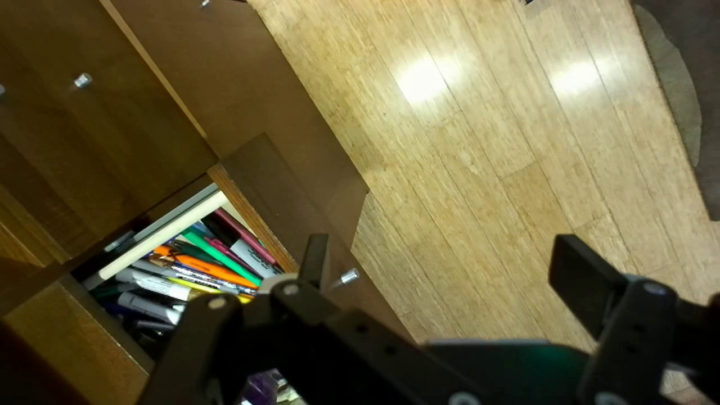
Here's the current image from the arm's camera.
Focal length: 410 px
<question>Compute the depth of the surface at (364, 121) in camera coordinates.
(A) 399 centimetres
(B) 244 centimetres
(C) 150 centimetres</question>
<answer>C</answer>
<question>depth from camera for the surface at (554, 52)
(A) 88 centimetres
(B) 134 centimetres
(C) 57 centimetres</question>
<answer>B</answer>
<question>Is the knob seen at (349, 275) at a shallower depth than the surface at (339, 128)?
(A) No
(B) Yes</question>
<answer>B</answer>
<question>The surface at (64, 142) closer than 80 centimetres to the lens?
(A) No
(B) Yes</question>
<answer>B</answer>
<question>Is the surface at (17, 342) more distant from the camera than 100 centimetres?
(A) No
(B) Yes</question>
<answer>A</answer>
<question>Depth of the surface at (78, 105) from the viewer?
(A) 110 centimetres
(B) 76 centimetres
(C) 161 centimetres
(D) 52 centimetres</question>
<answer>D</answer>
<question>Depth to the surface at (586, 219), please.
(A) 106 centimetres
(B) 72 centimetres
(C) 155 centimetres
(D) 49 centimetres</question>
<answer>C</answer>
